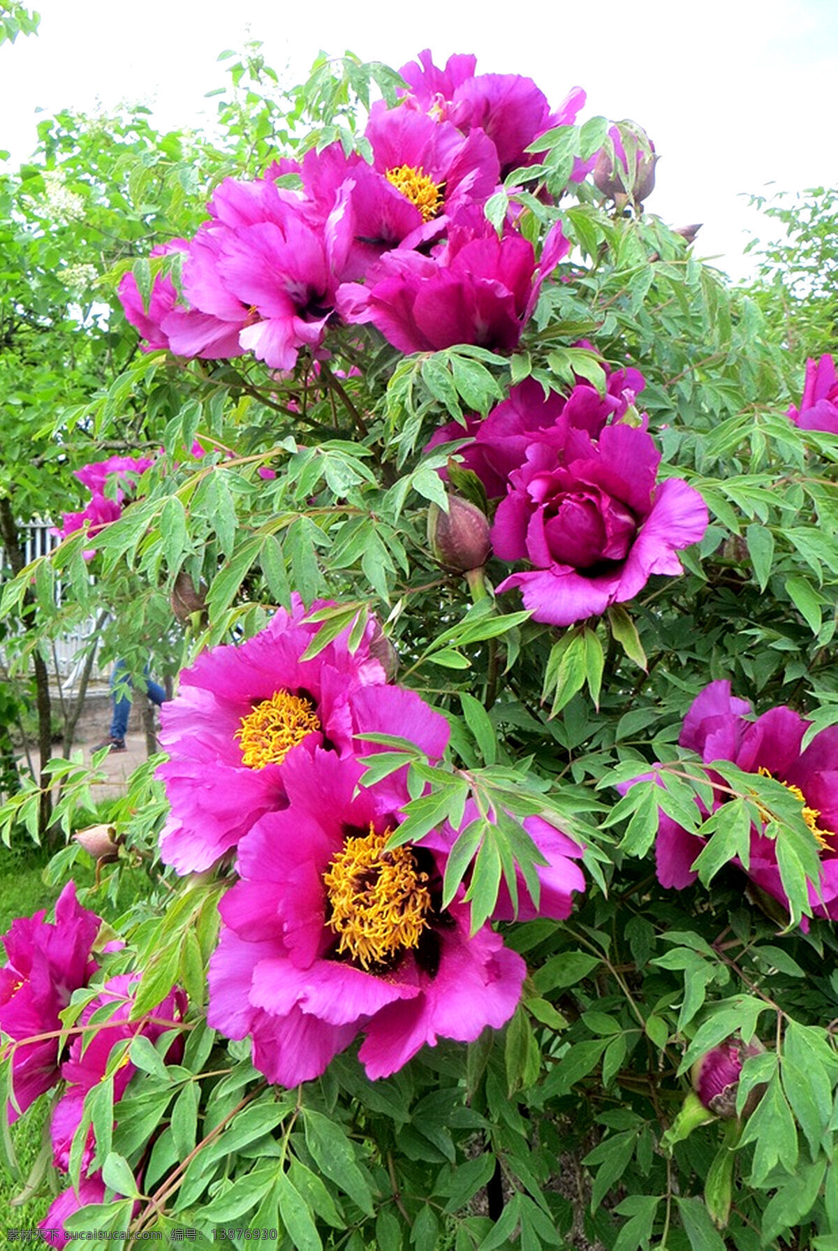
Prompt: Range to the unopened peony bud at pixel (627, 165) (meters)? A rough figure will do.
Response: I'd say 1.12 meters.

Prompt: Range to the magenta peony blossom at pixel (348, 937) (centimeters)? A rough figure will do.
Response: 88 centimeters or so.

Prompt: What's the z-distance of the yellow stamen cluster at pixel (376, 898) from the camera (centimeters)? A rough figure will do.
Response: Roughly 89 centimeters.

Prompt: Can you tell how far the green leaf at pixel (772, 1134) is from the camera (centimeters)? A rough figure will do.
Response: It's 87 centimeters away.

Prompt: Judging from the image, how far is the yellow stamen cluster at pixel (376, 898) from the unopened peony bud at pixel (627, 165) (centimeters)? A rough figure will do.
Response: Roughly 56 centimeters.

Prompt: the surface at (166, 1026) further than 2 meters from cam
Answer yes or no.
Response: no

